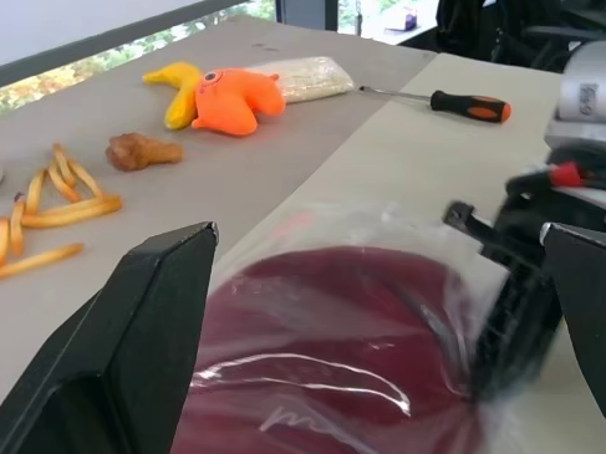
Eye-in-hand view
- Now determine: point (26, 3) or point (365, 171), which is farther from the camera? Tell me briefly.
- point (26, 3)
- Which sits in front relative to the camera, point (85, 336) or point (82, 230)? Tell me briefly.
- Point (85, 336) is in front.
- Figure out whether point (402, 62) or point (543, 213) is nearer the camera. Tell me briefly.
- Looks like point (543, 213).
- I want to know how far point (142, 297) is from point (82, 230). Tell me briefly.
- I get 34.1 cm.
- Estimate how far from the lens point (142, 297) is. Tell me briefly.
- Point (142, 297) sits about 7.0 cm away.
